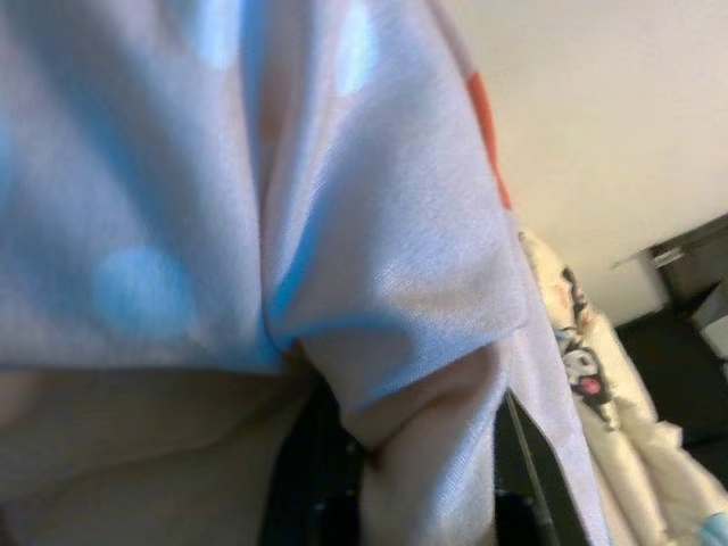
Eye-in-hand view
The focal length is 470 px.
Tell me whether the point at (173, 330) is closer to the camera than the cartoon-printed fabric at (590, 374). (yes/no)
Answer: Yes.
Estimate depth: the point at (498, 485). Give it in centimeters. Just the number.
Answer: 6.3
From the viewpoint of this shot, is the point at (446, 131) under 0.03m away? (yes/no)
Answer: No.
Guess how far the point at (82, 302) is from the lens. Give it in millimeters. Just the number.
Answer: 66
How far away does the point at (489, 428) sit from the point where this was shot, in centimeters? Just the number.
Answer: 6.4
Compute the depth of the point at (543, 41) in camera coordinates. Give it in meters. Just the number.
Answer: 0.824
